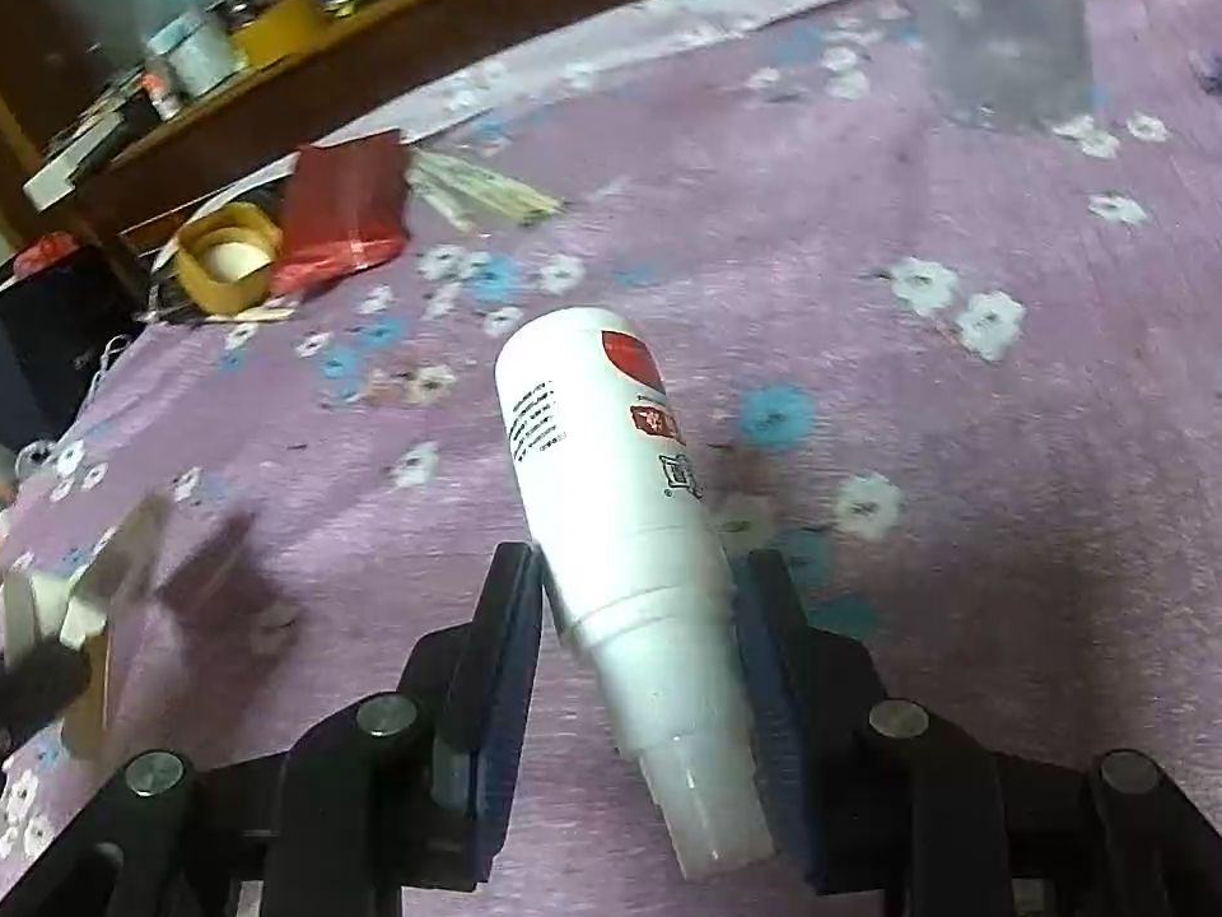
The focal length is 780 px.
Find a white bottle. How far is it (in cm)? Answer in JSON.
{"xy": [620, 527], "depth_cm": 11.5}
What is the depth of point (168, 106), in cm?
88.2
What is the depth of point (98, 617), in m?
0.169
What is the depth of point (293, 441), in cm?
32.8
